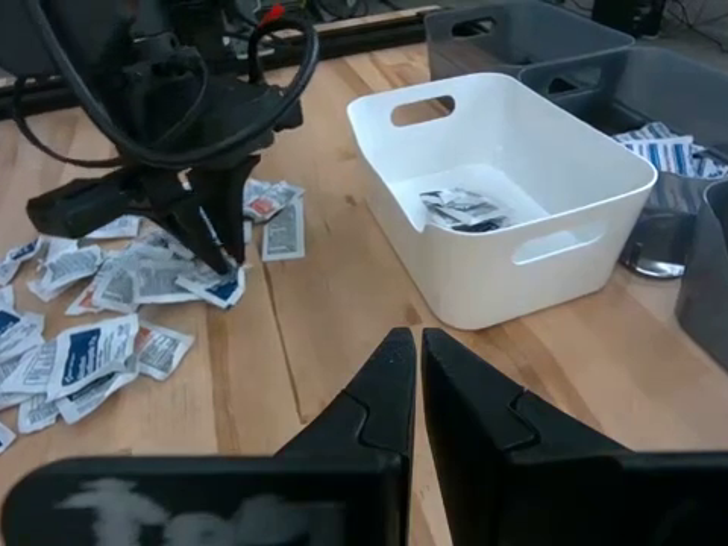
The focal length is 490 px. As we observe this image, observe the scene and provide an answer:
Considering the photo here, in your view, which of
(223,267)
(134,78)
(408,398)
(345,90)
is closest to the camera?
(408,398)

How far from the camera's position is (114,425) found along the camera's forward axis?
27.3 centimetres

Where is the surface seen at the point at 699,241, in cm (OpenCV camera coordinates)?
(17.5, -1.6, 25.0)

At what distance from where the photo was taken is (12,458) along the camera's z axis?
264 mm

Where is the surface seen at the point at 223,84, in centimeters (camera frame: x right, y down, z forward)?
(-7.7, -10.4, 27.3)

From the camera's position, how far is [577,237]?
10.89 inches

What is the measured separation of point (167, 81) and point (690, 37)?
11.896 ft

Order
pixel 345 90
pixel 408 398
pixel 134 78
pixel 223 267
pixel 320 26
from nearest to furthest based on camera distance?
pixel 408 398 → pixel 134 78 → pixel 223 267 → pixel 345 90 → pixel 320 26

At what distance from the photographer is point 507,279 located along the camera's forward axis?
269 millimetres

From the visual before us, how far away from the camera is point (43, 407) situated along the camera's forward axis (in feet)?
0.930

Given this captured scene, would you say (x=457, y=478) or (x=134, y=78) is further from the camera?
(x=134, y=78)

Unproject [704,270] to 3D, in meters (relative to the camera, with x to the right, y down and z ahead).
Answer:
(0.178, -0.001, 0.250)

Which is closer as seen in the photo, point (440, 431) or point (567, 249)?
point (440, 431)

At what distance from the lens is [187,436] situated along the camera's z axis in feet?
0.866

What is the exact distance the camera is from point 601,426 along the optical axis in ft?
0.797

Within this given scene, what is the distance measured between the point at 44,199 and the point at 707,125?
0.463 meters

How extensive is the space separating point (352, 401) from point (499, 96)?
37.7 cm

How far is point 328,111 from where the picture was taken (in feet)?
1.857

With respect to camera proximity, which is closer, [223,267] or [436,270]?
[436,270]

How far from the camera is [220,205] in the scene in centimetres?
34.3

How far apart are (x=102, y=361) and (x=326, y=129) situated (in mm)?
335

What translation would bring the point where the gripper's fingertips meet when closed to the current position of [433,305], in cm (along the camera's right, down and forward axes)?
(2.9, 0.3, 19.8)

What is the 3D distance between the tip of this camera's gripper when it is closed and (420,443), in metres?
0.155

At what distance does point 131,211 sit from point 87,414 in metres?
0.117

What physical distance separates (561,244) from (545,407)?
22.8 cm

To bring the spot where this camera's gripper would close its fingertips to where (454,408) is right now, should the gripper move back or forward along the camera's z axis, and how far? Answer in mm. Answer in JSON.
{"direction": "back", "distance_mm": 29}

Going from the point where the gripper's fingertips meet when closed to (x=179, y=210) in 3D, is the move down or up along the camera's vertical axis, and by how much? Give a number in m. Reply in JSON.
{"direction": "up", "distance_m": 0.056}
